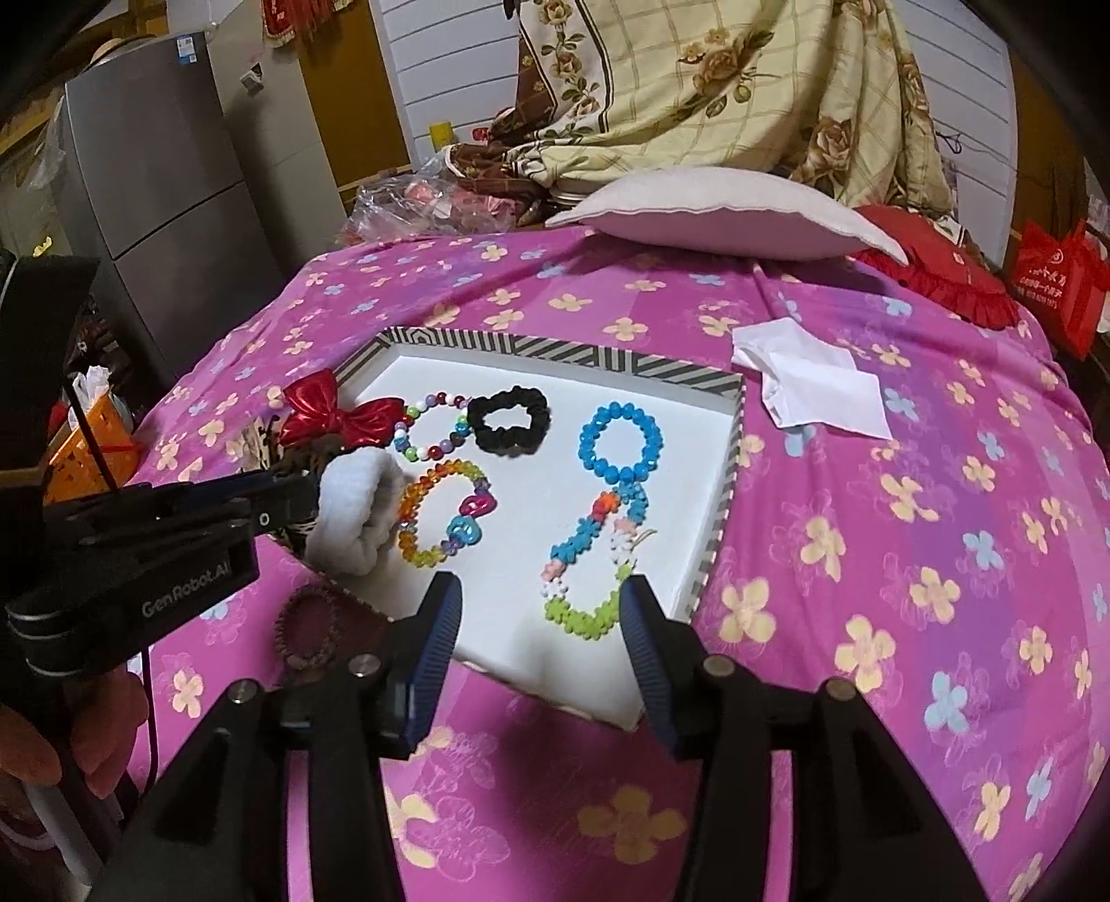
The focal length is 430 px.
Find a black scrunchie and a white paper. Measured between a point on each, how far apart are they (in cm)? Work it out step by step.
Black scrunchie: at (491, 440), depth ≈ 28.9 cm
White paper: at (811, 380), depth ≈ 26.5 cm
Gap in the image plane ≈ 24.2 cm
Depth gap = 28.9 - 26.5 = 2.4 cm
Total distance = √(gap in the image plane² + depth gap²) = √(24.2² + 2.4²) = 24.3 cm
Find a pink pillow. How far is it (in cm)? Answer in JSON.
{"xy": [695, 208], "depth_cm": 36.5}
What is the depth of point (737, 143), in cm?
51.8
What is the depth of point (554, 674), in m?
0.188
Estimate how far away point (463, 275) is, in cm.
54.3
